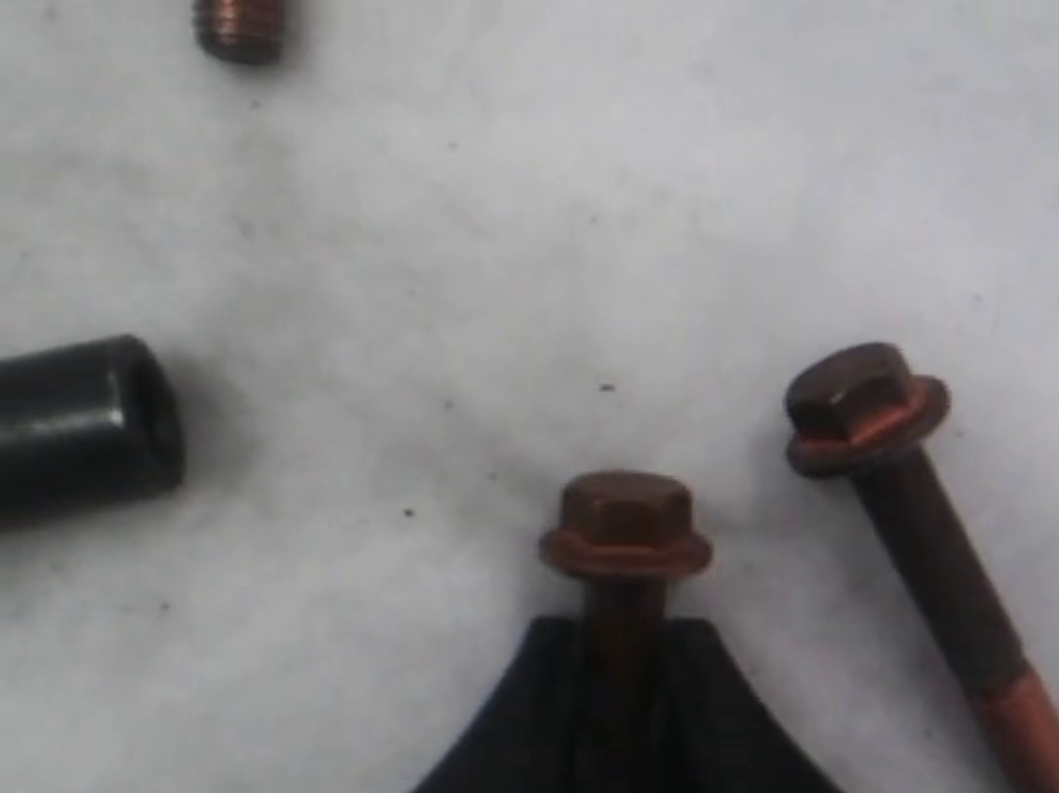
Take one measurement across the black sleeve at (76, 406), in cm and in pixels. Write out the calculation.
Actual span ≈ 1.7 cm
Endpoints: (64, 348), (99, 508)
Span in the image = √((99 − 64)² + (508 − 348)²) = 164 px
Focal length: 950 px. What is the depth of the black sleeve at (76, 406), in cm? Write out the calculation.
Distance = focal length × actual span / span in the image = 950 × 1.7 / 164 = 9.8 cm
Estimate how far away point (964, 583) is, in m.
0.119
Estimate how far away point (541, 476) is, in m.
0.118
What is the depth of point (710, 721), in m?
0.091
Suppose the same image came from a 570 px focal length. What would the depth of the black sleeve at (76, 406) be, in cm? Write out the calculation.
Distance = focal length × actual span / span in the image = 570 × 1.7 / 164 = 5.9 cm
